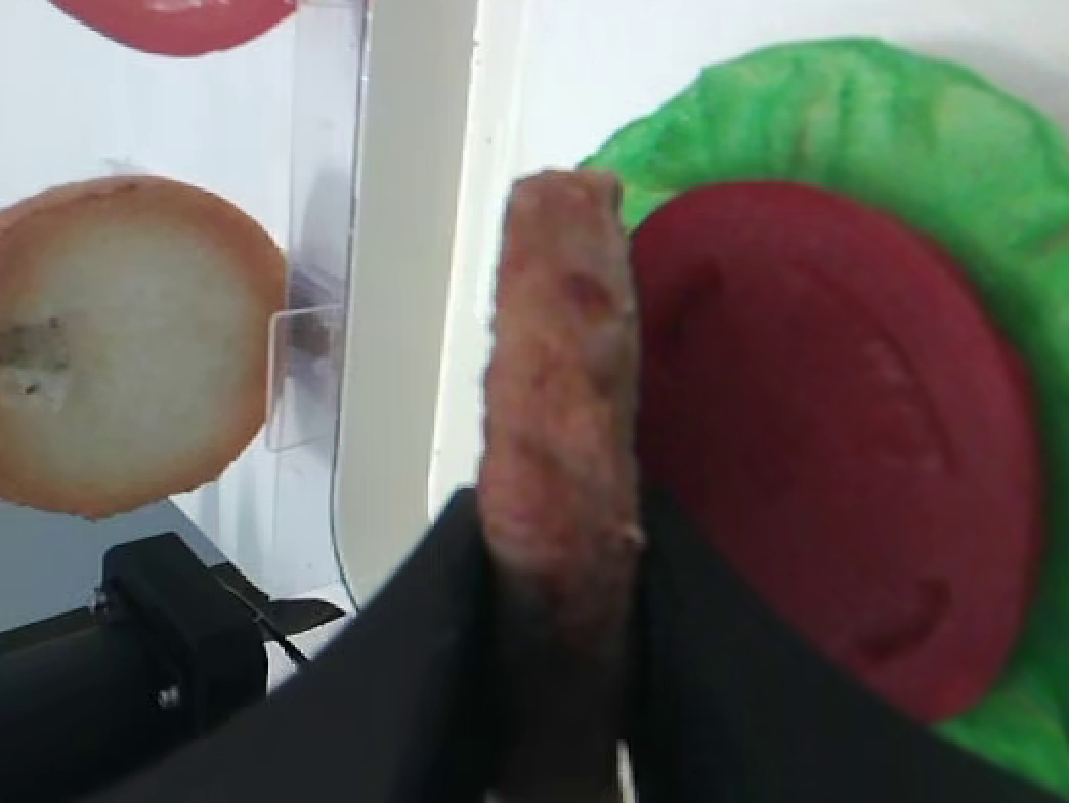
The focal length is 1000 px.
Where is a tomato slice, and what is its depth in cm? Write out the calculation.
Location: (836, 410)
Opposite edges: (651, 216), (1027, 605)
Span in the image = sqrt((1027 - 651)^2 + (605 - 216)^2) = 541 px
Actual span ≈ 7.7 cm
Distance = focal length * actual span / span in the image = 1000 * 7.7 / 541 = 14.2 cm
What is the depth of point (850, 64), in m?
0.14
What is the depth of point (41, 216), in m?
0.24
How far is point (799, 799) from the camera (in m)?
0.06
